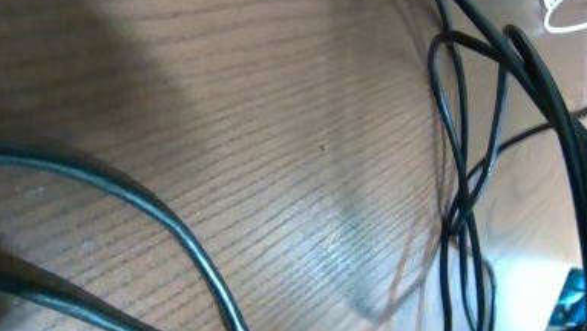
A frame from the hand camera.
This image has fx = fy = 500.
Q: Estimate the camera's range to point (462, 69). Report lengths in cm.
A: About 31.7 centimeters.
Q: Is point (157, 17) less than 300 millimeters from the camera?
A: Yep.
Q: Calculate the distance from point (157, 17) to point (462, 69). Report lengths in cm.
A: About 23.6 centimeters.
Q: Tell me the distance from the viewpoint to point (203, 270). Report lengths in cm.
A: About 14.1 centimeters.
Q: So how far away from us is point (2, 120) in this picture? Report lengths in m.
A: About 0.096 meters.
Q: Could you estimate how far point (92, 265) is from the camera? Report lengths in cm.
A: About 11.4 centimeters.
